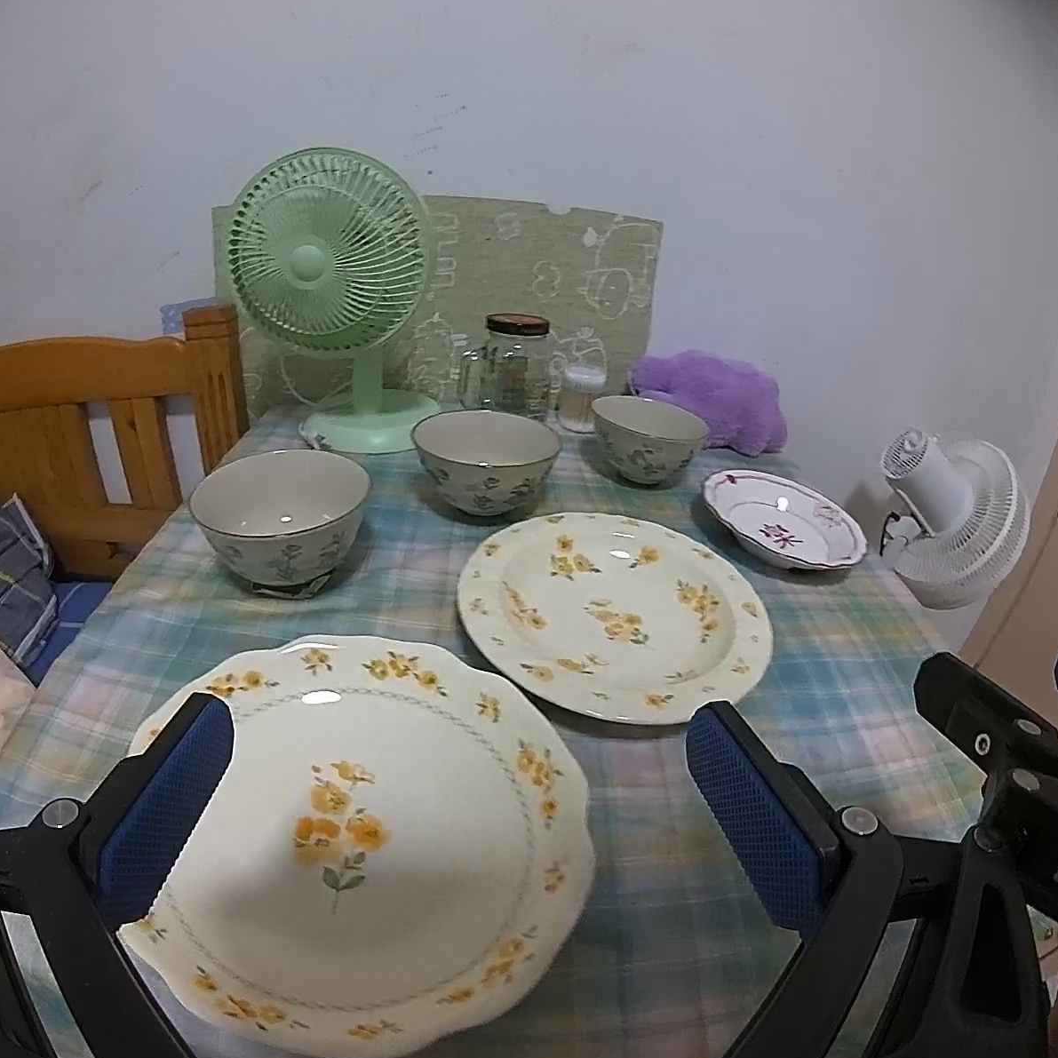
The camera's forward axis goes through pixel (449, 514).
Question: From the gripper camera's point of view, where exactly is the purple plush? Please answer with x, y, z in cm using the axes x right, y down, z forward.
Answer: 34.8, -18.4, 61.8

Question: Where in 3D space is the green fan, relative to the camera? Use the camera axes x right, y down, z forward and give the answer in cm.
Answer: -11.7, -25.0, 43.1

